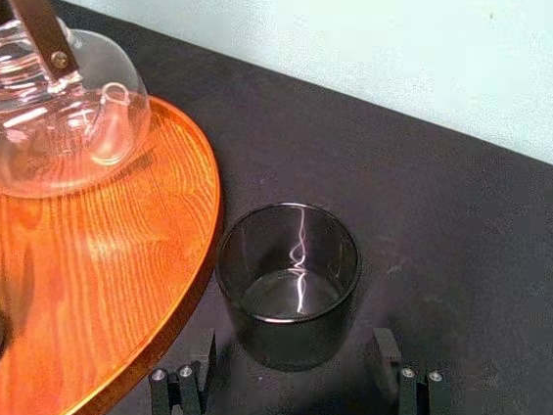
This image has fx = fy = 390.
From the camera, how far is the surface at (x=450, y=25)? 282 millimeters
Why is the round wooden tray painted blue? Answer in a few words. It isn't blue; it's orange.
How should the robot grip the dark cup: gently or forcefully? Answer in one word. Gently
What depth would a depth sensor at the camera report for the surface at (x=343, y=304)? 162 millimeters
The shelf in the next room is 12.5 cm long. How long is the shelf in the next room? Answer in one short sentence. The shelf is 12.5 cm long.
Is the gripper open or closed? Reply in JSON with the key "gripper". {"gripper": "open"}
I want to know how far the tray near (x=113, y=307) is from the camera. 223 millimeters
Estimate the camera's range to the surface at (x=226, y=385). 192 millimeters
